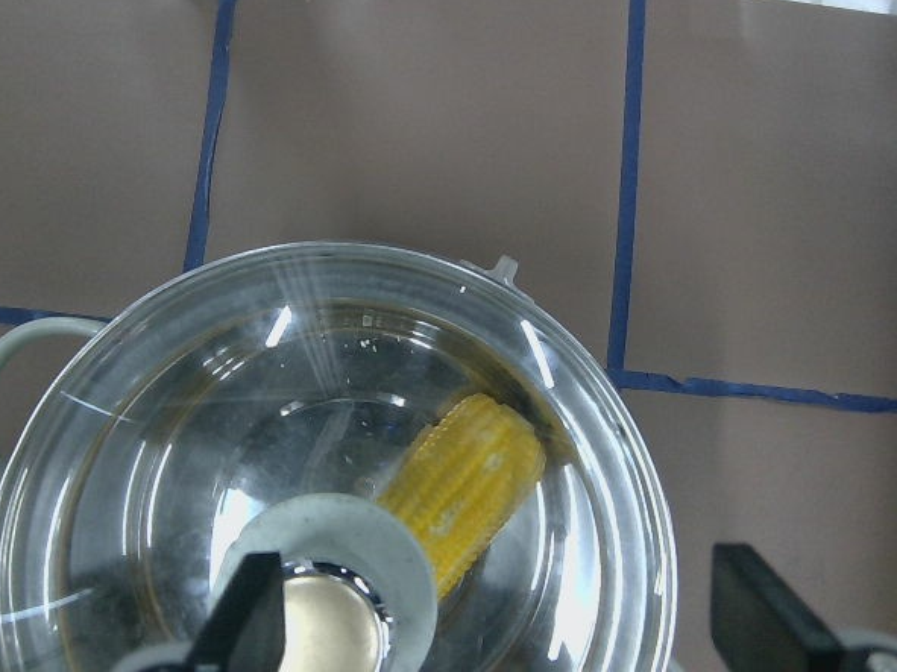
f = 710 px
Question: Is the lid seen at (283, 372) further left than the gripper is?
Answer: Yes

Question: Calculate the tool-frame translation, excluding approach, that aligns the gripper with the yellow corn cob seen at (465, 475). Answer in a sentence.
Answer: Move 2 mm to the left and 28 mm down.

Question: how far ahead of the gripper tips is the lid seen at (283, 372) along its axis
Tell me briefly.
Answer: Looks like 186 mm.

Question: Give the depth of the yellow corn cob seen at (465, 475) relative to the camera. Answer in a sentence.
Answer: The depth is 298 mm.

